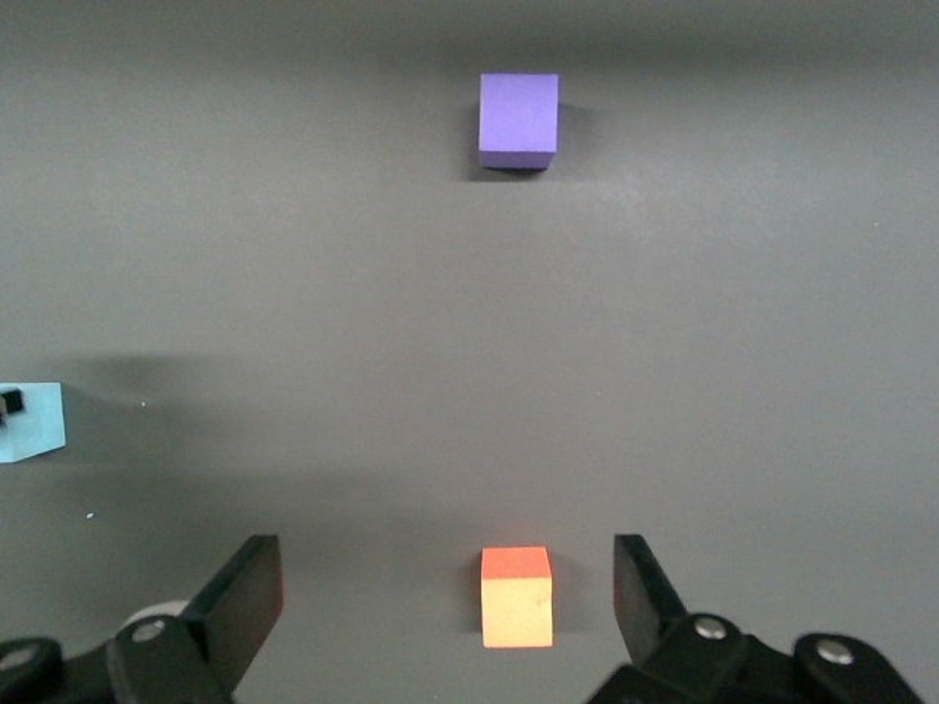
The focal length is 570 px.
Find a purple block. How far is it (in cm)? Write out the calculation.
Pixel: (517, 101)
Opposite edges: (516, 167), (520, 73)
Size in pixels = √((520 − 516)² + (167 − 73)²) = 94 px
True size ≈ 7.3 cm
Distance from the camera = focal length × true size ÷ size in pixels = 570 × 7.3 ÷ 94 = 44.3 cm
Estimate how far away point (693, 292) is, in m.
0.52
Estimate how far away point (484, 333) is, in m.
0.53
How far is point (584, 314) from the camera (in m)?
0.52
